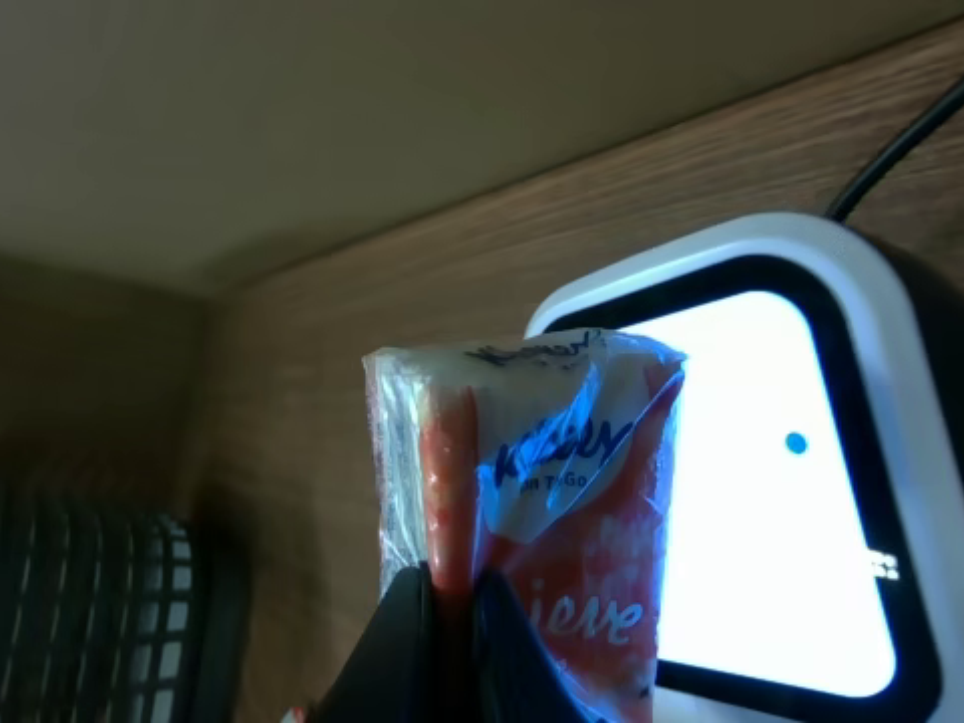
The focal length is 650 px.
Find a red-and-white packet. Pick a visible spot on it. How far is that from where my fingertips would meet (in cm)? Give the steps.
Where the fingertips would meet: at (452, 599), depth ≈ 9.5 cm
Red-and-white packet: at (521, 430), depth ≈ 8.8 cm
Forward = object depth − fingertip depth = 8.8 − 9.5 = -0.7 cm
Right of the fingertips ≈ 0.9 cm
Down from the fingertips ≈ -2.5 cm
Straight-line distance = √(forward² + right² + down²) = √((-0.7)² + 0.9² + (-2.5)²) = 2.7 cm
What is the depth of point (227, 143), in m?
0.346
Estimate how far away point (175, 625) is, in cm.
49.5
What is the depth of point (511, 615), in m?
0.076
